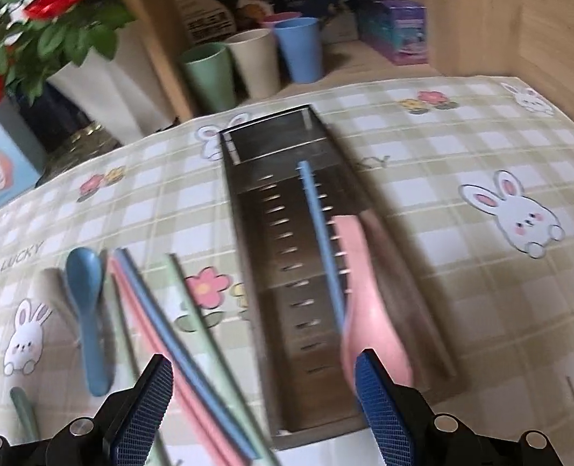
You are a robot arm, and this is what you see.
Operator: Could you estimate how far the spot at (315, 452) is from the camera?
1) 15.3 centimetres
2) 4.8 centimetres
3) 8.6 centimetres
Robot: 1)
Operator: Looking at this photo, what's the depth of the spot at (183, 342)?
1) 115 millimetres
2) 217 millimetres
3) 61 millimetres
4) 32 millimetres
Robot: 2)
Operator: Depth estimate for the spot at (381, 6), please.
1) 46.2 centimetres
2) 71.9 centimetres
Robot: 1)
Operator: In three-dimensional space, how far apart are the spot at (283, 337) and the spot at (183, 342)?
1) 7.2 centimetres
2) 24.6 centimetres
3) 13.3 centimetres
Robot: 1)
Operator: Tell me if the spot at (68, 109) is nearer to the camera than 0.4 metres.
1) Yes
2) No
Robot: 2)
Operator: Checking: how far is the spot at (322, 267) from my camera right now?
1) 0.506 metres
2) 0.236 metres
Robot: 2)
